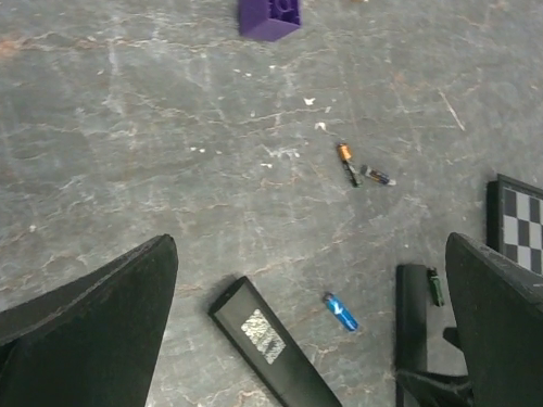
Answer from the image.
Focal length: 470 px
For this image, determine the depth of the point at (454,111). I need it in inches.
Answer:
Roughly 21.8 inches.
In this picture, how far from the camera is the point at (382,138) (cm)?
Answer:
About 47.0 centimeters.
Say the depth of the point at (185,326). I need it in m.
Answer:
I'd estimate 0.333 meters.
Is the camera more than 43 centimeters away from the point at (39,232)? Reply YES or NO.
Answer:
NO
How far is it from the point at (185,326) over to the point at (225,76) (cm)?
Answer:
Roughly 18.7 centimeters in a straight line.
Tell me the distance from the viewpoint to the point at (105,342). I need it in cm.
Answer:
The camera is 10.4 centimeters from the point at (105,342).
